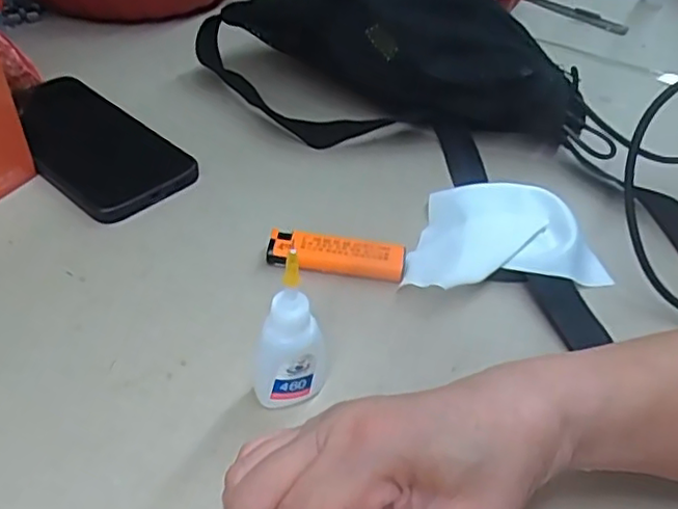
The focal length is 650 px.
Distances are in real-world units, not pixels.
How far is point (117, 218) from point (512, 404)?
0.28 metres

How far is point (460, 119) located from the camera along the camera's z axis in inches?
19.45

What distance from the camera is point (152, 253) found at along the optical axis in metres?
0.39

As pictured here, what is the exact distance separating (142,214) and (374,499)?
270 mm

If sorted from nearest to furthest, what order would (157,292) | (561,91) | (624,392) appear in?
(624,392) < (157,292) < (561,91)

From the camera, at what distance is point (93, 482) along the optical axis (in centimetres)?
27.4

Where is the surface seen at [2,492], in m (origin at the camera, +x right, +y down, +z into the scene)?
(-0.139, 0.099, 0.267)

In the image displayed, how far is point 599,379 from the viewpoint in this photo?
0.25 metres

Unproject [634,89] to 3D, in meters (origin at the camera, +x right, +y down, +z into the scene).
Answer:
(0.263, -0.146, 0.579)

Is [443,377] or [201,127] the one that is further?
[201,127]

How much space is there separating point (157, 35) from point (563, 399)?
51.4cm

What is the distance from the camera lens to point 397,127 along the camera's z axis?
494 mm

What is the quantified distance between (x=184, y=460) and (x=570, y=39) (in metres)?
0.57

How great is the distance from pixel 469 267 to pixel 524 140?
0.564 feet

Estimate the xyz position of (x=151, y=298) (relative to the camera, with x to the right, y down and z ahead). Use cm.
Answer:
(-10.5, 2.5, 36.2)

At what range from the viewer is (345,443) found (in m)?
0.20

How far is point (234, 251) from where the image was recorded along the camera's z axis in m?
0.39

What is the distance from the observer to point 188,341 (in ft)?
1.11

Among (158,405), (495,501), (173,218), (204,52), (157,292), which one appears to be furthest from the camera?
(204,52)

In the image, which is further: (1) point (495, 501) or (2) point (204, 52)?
(2) point (204, 52)

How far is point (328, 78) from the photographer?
51.6 centimetres

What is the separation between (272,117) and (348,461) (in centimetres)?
33.4

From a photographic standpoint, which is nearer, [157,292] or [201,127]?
[157,292]
